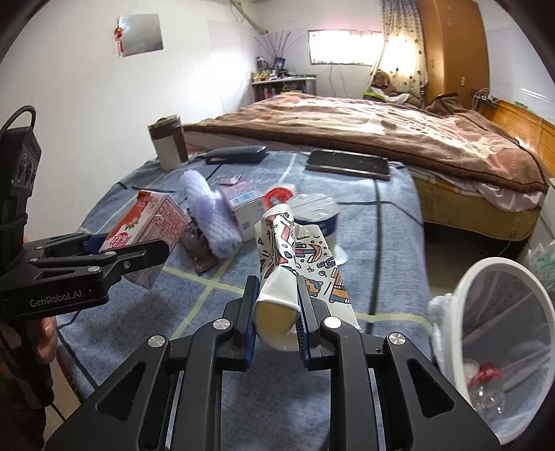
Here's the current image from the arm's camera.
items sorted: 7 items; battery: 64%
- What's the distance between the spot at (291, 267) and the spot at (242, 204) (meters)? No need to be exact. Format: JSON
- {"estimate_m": 0.14}
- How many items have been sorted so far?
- 7 items
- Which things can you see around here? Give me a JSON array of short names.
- ["table with a checked cloth", "bed", "curtain", "window", "white bin", "red and white box", "black gripper arm", "tripod-like black legs"]
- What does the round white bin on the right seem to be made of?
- It seems to be made of plastic.
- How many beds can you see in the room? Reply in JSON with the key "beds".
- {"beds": 1}
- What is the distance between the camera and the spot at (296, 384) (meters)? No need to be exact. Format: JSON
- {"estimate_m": 0.12}
